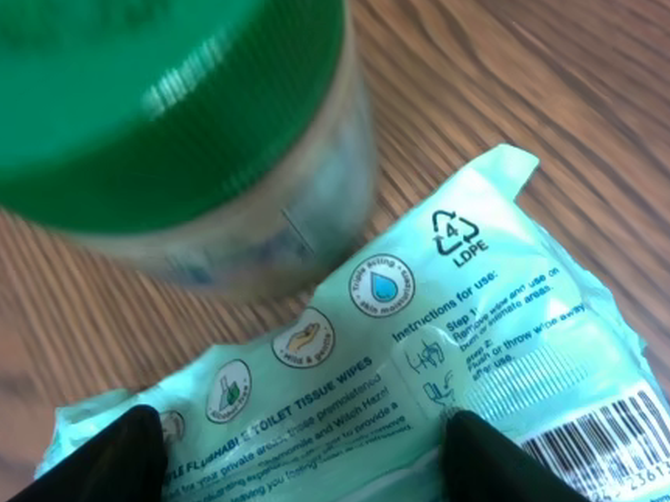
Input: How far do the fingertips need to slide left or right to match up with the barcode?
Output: Right: 51 mm
